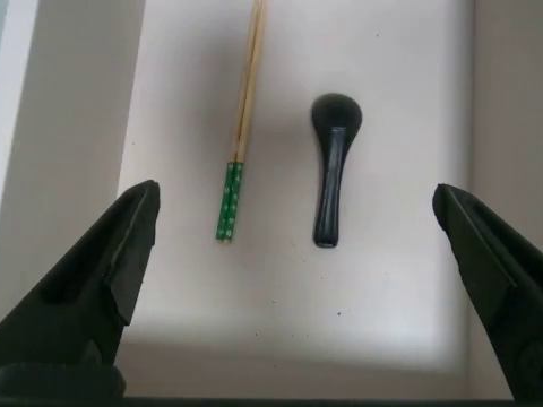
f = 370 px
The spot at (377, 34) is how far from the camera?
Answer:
28.6 centimetres
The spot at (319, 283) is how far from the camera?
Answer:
32.9 centimetres
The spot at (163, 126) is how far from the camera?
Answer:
34.0 centimetres
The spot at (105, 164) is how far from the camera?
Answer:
31.4 centimetres
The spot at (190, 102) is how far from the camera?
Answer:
33.0 centimetres
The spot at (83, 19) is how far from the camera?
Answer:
26.5 centimetres
